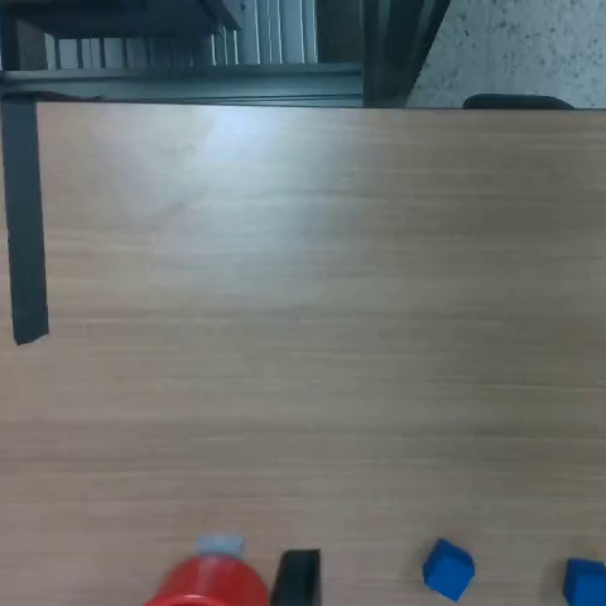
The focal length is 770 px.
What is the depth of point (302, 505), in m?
0.536
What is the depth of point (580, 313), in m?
0.523
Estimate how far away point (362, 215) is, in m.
0.510
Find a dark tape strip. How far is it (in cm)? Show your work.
Location: (18, 112)
Edge pixels: (17, 98), (31, 341)
Apparent size = sqrt((31 - 17)^2 + (341 - 98)^2) = 243 px
Real size: about 15.7 cm
Distance from the camera = focal length * real size / apparent size = 770 * 15.7 / 243 = 49.7 cm
